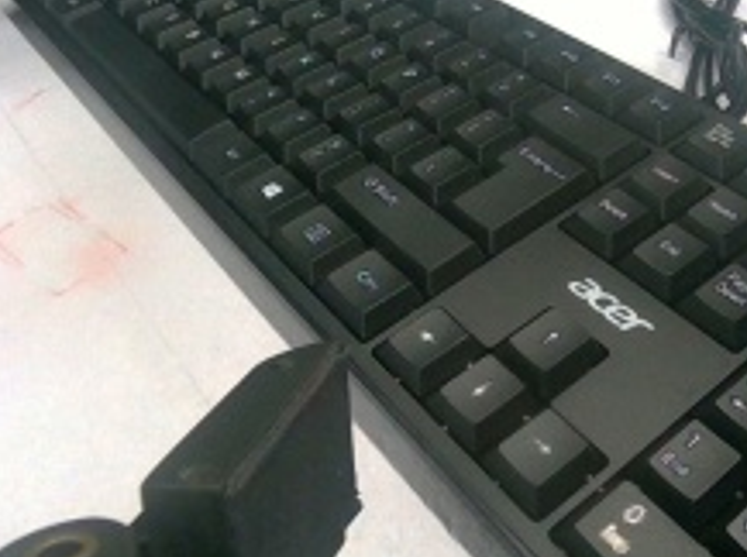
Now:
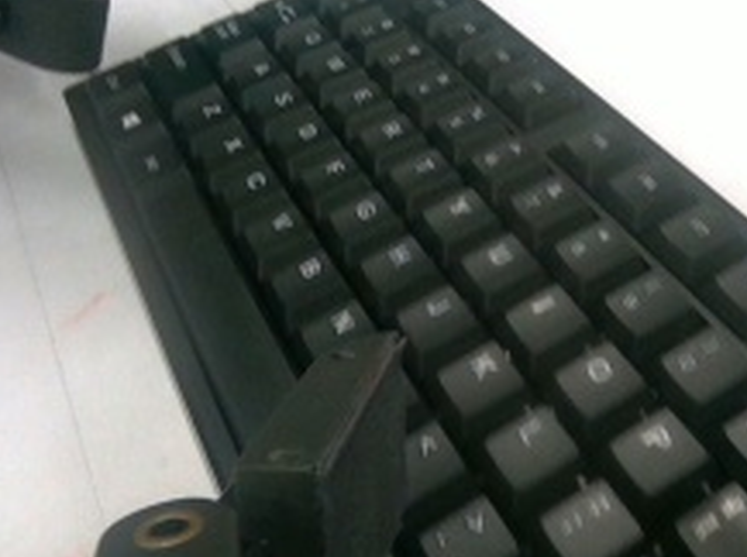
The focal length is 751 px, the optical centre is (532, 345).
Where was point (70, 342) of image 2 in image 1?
[20, 114]
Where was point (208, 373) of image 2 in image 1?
[126, 91]
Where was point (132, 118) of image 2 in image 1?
out of view
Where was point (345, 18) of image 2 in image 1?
out of view
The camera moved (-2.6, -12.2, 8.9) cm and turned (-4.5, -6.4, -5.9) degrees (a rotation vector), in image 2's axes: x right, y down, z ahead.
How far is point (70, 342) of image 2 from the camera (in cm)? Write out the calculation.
Match in image 1: (20, 114)
Lens distortion: small
With the camera's turn undone = (20, 114) rotated by (4.5, 6.4, 5.9) degrees = (150, 19)
Shift in y = 19 - 342 = -323 px
Pixels from centre = 19 - 345 = -326 px
Depth = (focal length × move down - pixels from centre × move ahead) / shift = (751 × (-12.2) - (-326) × 8.9) / (-323) = (-9162.2 - (-2901.4)) / (-323) = -6260.8 / (-323) = 19.4 cm
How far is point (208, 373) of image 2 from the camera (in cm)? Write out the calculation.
Match in image 1: (126, 91)
Lens distortion: small
With the camera's turn undone = (126, 91) rotated by (4.5, 6.4, 5.9) degrees = (248, 2)
Shift in y = 2 - 373 = -371 px
Pixels from centre = 2 - 345 = -343 px
Depth = (focal length × move down - pixels from centre × move ahead) / shift = (751 × (-12.2) - (-343) × 8.9) / (-371) = (-9162.2 - (-3052.7)) / (-371) = -6109.5 / (-371) = 16.5 cm
